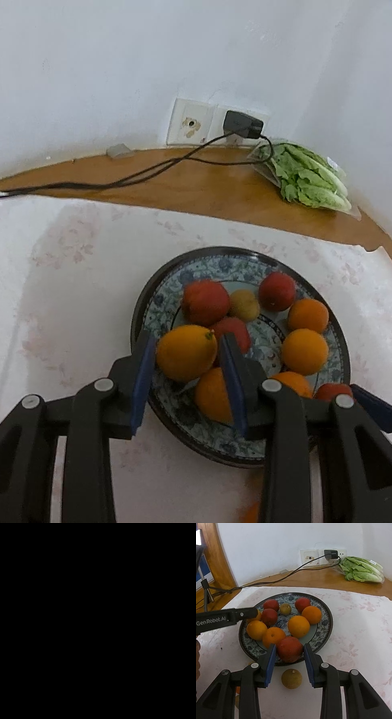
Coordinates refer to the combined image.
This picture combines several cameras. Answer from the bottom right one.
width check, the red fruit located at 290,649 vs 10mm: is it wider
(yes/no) Yes
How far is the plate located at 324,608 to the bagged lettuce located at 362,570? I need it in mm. Roughly 268mm
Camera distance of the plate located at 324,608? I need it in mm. Roughly 184mm
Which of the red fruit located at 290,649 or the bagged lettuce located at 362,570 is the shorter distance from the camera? The red fruit
